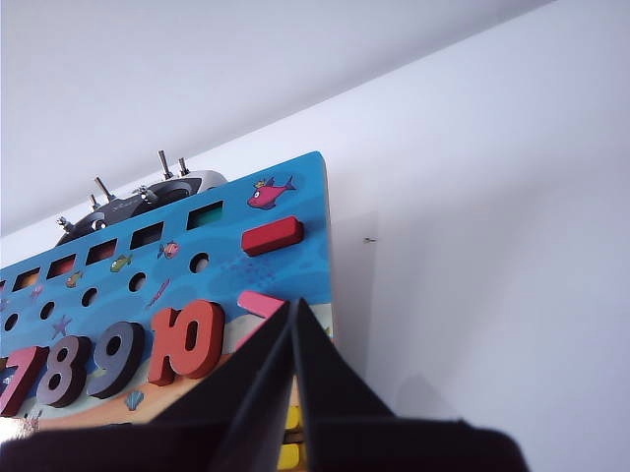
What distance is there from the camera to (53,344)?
10.68 inches

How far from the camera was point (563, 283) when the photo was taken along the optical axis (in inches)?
7.69

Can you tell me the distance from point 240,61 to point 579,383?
0.486 meters

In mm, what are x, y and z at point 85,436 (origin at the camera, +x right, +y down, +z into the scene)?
(-32, 27, 62)

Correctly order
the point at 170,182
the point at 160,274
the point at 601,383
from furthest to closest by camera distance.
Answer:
the point at 170,182 > the point at 160,274 > the point at 601,383

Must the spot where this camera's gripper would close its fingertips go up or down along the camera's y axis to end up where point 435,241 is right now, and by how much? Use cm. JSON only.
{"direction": "up", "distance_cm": 2.1}

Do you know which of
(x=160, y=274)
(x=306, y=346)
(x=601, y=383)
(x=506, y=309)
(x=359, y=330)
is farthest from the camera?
(x=160, y=274)

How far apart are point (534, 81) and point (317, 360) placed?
318mm

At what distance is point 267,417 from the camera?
10.2 centimetres

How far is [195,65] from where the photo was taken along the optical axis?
0.534 metres

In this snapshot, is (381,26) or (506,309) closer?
(506,309)

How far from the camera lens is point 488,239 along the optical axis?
23.6 cm

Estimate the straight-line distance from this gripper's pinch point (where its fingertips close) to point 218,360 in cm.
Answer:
9.0

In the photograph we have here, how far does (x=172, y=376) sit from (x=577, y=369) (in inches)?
6.84

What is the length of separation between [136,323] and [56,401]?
55 mm

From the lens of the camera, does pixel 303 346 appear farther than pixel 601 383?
No

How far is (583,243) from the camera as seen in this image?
206mm

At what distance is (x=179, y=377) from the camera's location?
21.5 centimetres

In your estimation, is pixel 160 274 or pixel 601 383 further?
pixel 160 274

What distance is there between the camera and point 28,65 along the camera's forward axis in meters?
0.541

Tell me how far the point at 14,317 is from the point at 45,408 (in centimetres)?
9.6

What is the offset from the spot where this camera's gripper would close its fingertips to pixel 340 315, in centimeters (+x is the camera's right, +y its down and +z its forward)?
(1.9, 1.9, 10.6)

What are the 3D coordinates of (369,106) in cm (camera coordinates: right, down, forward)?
(4.9, -13.1, 45.3)

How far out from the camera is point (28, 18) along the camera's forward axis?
0.499m

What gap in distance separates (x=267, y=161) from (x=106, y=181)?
0.329m

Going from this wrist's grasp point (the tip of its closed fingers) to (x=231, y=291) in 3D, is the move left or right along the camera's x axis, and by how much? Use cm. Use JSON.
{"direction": "left", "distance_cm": 3.7}

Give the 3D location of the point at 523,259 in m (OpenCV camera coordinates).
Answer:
(0.097, 0.011, 0.216)
